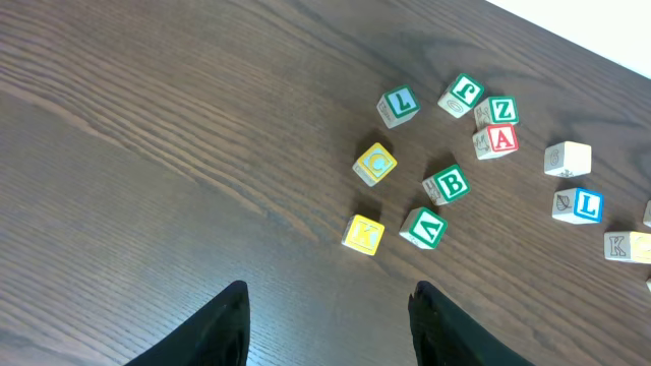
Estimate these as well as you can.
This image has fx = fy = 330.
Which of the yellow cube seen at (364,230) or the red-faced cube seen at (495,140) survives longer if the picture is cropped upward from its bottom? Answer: the red-faced cube
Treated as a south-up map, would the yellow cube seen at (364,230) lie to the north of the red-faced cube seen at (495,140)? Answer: yes
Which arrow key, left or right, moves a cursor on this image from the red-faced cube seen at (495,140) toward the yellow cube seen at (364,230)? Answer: left
